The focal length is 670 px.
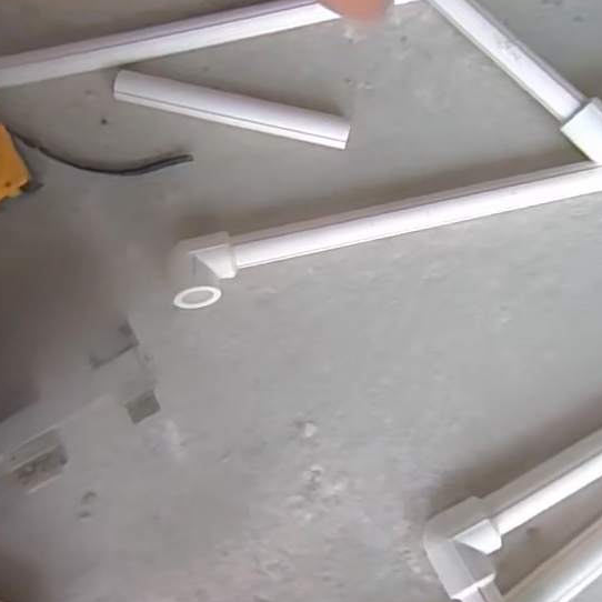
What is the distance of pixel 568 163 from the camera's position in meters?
0.537

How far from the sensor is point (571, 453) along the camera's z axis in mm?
522

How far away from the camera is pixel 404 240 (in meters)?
0.545

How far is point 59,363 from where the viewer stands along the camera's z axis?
21.04 inches

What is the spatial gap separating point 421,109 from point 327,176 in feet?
0.336

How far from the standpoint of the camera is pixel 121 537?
52.1cm

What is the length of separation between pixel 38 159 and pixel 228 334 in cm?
21.2

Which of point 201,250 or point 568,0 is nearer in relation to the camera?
point 201,250

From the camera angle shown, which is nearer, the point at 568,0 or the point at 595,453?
the point at 595,453

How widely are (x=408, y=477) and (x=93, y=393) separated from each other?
243mm

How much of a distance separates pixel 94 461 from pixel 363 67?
0.388 m

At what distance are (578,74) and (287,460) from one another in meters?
0.392

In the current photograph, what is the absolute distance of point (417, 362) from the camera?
54.1cm

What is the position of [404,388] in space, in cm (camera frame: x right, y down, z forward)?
(7.9, 6.3, 54.0)

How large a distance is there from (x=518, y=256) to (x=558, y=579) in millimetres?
230

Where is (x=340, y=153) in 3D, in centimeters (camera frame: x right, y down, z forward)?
(3.2, -12.5, 54.7)

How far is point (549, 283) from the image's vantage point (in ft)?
1.804

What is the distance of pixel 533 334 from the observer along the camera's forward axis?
54.7 cm

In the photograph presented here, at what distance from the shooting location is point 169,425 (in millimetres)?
534

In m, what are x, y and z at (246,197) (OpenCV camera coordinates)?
(-0.046, -0.089, 0.550)
